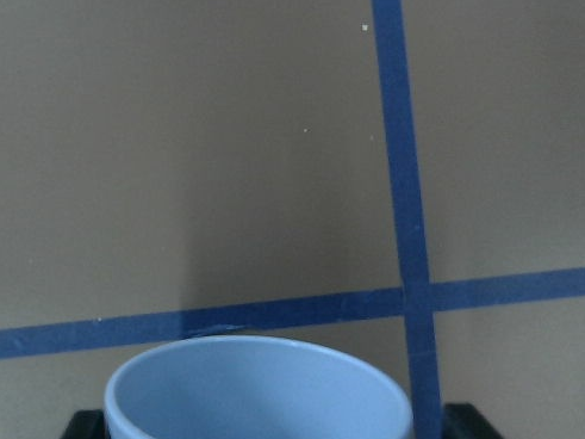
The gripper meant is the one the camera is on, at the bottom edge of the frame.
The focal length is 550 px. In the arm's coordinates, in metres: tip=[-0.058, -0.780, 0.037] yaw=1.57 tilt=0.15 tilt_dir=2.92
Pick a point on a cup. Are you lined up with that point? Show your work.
Cup: pixel (224, 420)
Where the gripper would land: (270, 419)
Offset right in the image ≈ -0.013 m
Offset up in the image ≈ -0.003 m
Image right, in the arm's axes = (cos(yaw), sin(yaw)) = (cos(1.57), sin(1.57)) = (0.001, 1.000)
Image up, in the arm's axes = (-sin(yaw), cos(yaw)) = (-1.000, 0.001)
Move = offset right × image right + offset up × image up = -0.013 × (0.001, 1.000) + (-0.003) × (-1.000, 0.001) = (0.003, -0.013) m
Goal = tip + move = (-0.058, -0.780) + (0.003, -0.013) = (-0.055, -0.793) m
Distance to move = √(0.003² + (-0.013)²) = 0.013 m
Lined up (within 0.02 m)? 0.013 < 0.02, so yes
